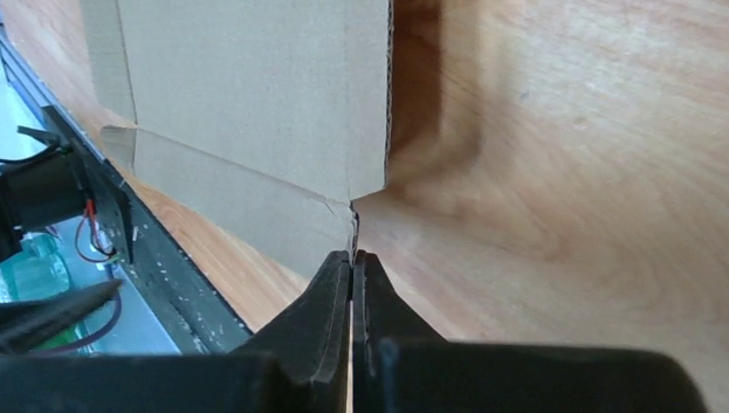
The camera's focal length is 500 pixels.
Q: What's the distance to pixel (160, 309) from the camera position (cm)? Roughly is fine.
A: Roughly 42 centimetres
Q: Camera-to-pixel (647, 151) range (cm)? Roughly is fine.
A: Roughly 10 centimetres
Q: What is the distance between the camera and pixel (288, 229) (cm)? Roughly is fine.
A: Roughly 19 centimetres
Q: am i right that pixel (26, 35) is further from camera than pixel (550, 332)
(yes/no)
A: Yes
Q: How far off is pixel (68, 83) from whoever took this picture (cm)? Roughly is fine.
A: Roughly 42 centimetres
